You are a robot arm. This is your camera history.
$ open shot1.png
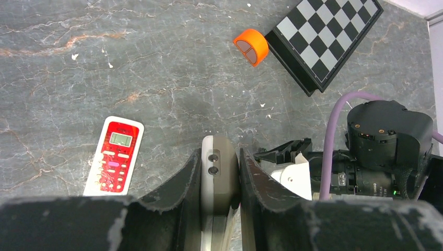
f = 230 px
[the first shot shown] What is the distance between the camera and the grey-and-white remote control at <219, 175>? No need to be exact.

Around 117 millimeters

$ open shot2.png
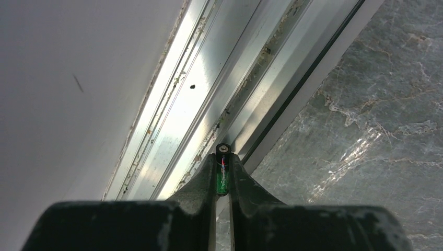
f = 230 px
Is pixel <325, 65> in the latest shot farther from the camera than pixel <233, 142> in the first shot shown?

No

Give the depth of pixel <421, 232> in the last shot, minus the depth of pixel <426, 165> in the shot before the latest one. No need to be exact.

-74 millimeters

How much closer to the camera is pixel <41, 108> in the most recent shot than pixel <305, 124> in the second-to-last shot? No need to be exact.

296 millimeters

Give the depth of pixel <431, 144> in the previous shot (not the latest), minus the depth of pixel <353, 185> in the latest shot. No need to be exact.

81 millimeters

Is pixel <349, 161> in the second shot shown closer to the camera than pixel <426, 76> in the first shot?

Yes

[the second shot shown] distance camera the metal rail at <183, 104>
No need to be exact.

Around 163 millimeters

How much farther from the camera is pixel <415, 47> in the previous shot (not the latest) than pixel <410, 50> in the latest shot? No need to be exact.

552 millimeters

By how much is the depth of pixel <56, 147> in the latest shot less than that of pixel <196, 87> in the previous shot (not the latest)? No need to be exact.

199 millimeters

